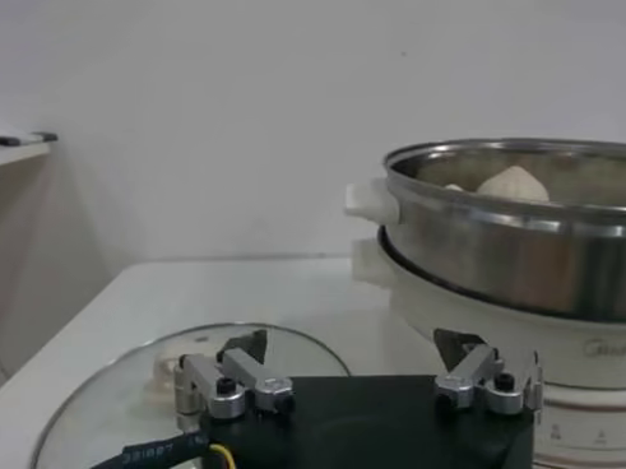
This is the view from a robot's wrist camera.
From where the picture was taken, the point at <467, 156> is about 18 in away.
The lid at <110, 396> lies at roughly 16 in from the camera.
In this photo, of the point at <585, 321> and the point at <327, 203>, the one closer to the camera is the point at <585, 321>.
